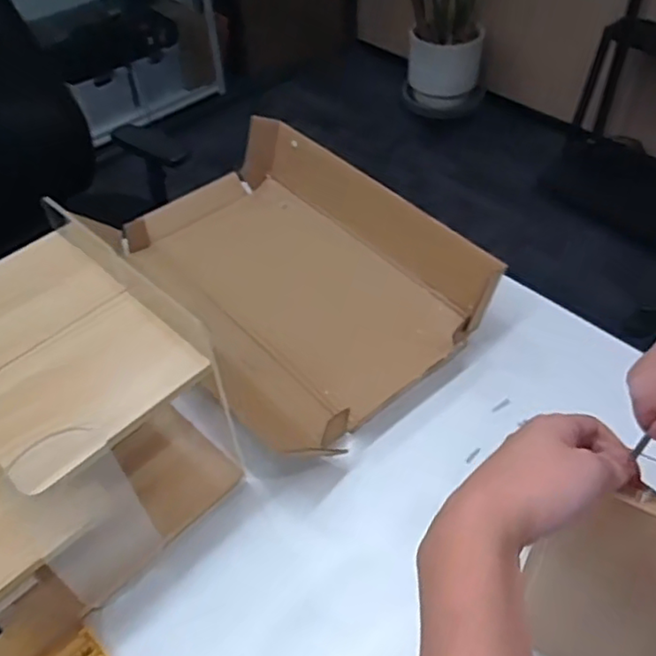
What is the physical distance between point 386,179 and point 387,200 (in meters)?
1.715

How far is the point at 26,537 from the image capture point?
594mm

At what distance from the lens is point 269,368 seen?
92.6cm

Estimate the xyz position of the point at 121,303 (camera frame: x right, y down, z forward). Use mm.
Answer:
(-224, -26, 680)

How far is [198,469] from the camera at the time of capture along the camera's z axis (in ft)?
2.630

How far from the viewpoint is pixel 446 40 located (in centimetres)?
241.7

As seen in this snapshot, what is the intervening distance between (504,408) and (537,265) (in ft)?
4.291

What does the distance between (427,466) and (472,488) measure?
0.453 meters

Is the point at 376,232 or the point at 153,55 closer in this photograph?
the point at 376,232

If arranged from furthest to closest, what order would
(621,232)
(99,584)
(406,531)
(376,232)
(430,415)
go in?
1. (621,232)
2. (376,232)
3. (430,415)
4. (406,531)
5. (99,584)

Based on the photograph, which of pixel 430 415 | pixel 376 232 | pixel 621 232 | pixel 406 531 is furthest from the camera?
pixel 621 232

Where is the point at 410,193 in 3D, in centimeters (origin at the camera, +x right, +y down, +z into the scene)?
(35.3, -57.6, 267.9)

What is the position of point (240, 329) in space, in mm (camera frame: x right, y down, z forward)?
(-136, 2, 972)

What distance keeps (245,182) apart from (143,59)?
1.665 metres

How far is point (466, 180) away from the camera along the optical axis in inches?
103.36

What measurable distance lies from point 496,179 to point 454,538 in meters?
2.456

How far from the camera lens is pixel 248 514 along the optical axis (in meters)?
0.773

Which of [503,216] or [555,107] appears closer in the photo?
[503,216]

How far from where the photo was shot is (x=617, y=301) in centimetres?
193.7

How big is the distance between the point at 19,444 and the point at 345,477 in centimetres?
39.4

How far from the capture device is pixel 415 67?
2.454 metres

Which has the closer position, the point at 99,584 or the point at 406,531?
the point at 99,584

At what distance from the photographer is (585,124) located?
2.467 m
